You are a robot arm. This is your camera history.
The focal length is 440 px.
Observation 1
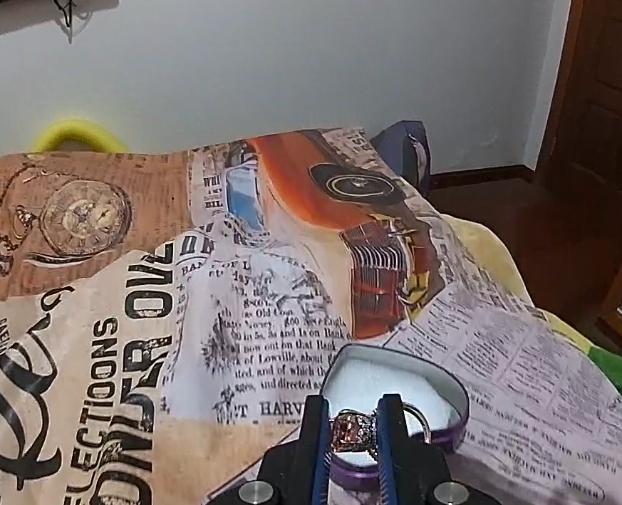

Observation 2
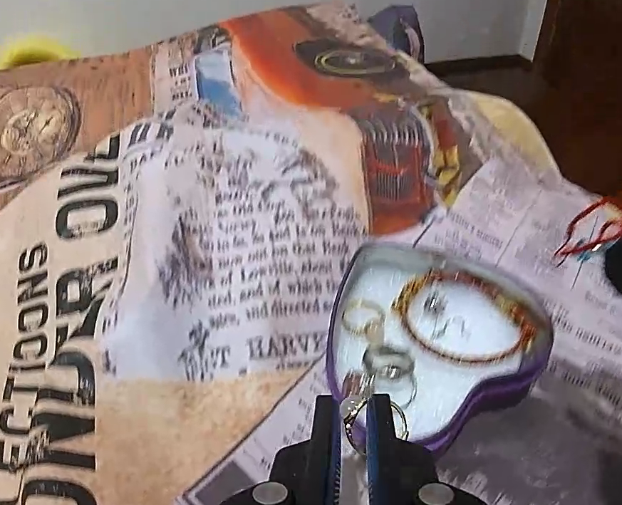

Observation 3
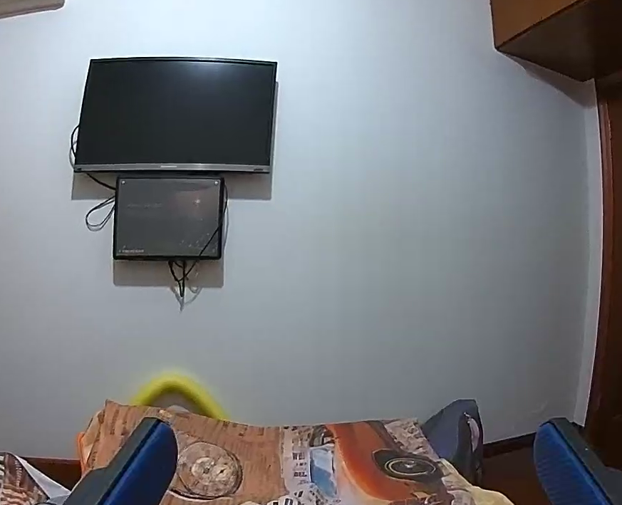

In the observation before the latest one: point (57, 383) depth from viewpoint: 6.5 inches.
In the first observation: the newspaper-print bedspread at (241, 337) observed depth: 12.9 inches.
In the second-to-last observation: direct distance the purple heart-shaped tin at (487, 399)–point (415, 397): 1.3 inches.
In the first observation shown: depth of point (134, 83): 47.2 inches.
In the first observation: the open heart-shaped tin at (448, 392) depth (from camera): 10.7 inches.
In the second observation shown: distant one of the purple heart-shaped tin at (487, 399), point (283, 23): Point (283, 23).
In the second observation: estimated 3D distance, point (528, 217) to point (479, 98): 11.8 inches.
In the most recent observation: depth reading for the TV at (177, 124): 57.7 inches.
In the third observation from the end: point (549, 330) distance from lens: 14.0 inches.
